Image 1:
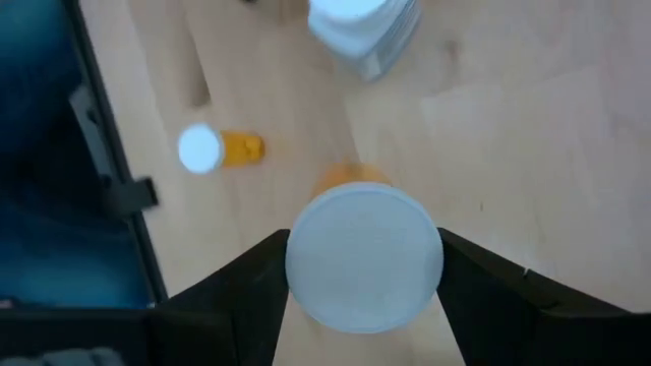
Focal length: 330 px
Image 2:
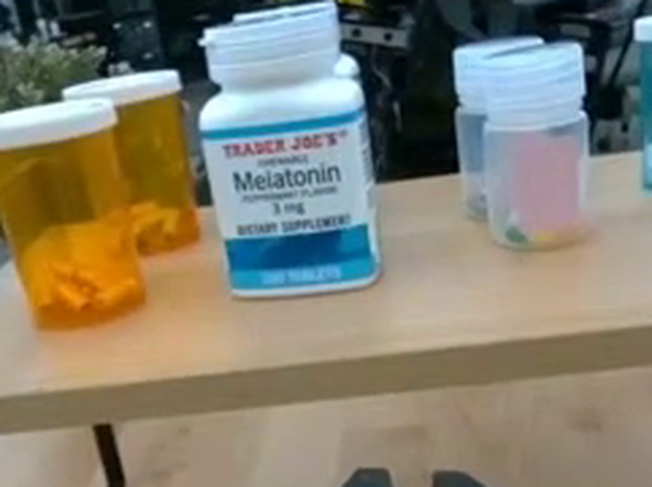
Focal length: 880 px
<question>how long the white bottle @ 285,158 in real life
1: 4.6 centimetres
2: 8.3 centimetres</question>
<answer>2</answer>
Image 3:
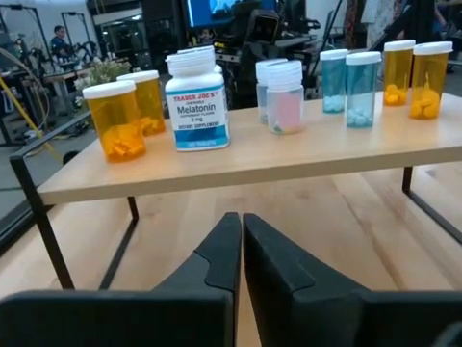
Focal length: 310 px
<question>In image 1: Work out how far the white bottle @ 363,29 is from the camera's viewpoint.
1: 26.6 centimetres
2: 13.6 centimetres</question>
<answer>2</answer>
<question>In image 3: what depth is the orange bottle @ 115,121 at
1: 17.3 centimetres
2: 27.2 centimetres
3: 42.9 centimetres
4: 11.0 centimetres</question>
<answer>2</answer>
